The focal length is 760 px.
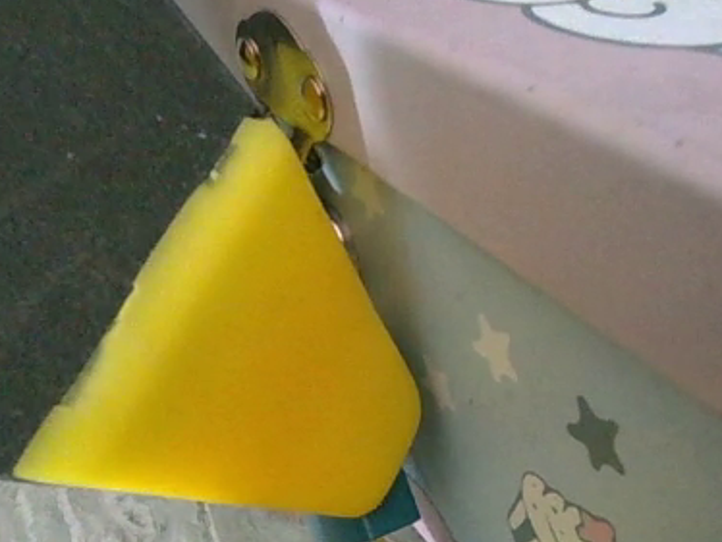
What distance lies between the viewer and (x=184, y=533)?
0.174 metres

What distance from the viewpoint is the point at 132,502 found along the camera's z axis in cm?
18.5

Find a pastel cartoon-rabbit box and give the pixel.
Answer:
(711,216)

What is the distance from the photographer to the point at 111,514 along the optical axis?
185 mm

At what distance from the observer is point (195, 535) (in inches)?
6.76

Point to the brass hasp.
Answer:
[290,81]

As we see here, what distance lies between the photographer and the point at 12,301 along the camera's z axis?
1.95 inches

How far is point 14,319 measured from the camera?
50 mm

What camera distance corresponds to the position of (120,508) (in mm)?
185
